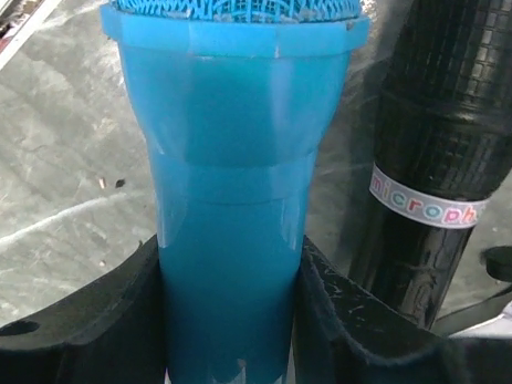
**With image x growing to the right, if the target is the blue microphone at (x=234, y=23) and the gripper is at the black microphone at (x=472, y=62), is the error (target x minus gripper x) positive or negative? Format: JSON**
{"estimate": "negative"}

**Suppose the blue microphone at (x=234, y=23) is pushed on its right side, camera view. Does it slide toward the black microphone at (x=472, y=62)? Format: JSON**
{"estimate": "no"}

